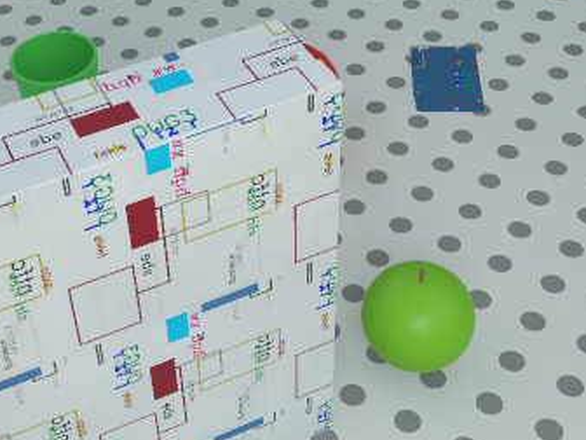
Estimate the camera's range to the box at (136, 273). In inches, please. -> Approx. 19.3in
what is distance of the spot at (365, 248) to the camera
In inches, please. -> Approx. 30.1in
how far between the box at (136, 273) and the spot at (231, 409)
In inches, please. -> Approx. 5.4in
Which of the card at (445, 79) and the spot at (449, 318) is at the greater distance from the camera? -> The card at (445, 79)
